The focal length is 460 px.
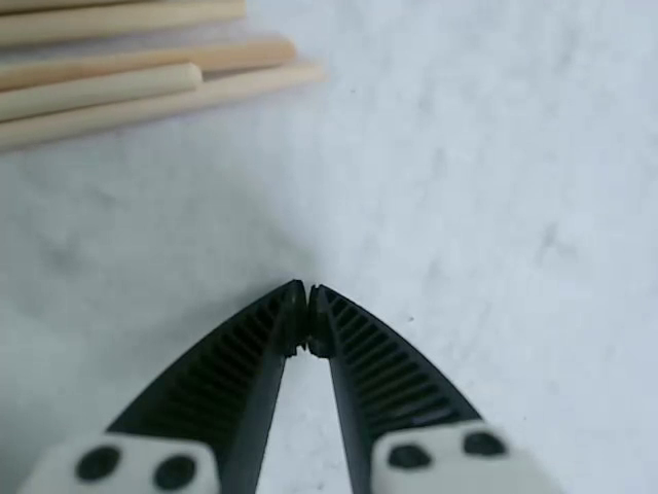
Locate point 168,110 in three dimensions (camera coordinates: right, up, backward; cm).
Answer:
(-4.6, 3.6, -12.4)

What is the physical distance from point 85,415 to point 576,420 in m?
0.18

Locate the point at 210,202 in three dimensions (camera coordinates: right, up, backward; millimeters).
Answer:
(-37, 13, -134)

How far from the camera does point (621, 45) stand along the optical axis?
0.551ft

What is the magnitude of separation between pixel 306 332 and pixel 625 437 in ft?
0.54

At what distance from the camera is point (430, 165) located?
0.15m

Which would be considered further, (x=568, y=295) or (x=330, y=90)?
(x=568, y=295)

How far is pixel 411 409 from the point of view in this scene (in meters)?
0.09

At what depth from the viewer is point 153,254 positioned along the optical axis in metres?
0.13

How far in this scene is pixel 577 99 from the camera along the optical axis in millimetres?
166

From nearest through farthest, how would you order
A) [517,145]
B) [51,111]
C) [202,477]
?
[202,477]
[51,111]
[517,145]

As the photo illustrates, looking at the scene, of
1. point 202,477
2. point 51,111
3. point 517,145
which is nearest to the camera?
point 202,477

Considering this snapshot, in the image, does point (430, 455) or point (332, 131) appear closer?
point (430, 455)

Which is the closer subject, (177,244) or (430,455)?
(430,455)

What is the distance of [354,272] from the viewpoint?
0.495ft

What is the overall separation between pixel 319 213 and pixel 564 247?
9.7 cm

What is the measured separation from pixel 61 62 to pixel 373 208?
0.306 feet

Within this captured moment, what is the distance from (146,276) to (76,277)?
0.02m

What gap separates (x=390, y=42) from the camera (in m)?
0.14

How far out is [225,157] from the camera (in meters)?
0.13

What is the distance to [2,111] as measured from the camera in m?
0.11

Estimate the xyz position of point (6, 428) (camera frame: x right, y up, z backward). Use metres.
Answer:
(-0.092, -0.050, -0.128)
